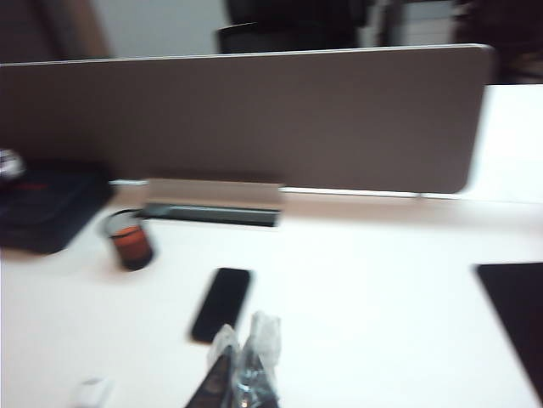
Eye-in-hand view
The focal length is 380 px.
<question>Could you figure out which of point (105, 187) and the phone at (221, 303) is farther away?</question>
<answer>Point (105, 187).</answer>
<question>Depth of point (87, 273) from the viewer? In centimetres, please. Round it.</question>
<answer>83 centimetres.</answer>
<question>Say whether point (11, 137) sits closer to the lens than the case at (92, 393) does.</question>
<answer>Nope.</answer>
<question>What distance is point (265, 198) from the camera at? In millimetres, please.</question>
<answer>960 millimetres.</answer>
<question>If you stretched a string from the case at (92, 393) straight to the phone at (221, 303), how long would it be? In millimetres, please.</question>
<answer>242 millimetres.</answer>
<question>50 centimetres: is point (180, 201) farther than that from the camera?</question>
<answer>Yep.</answer>
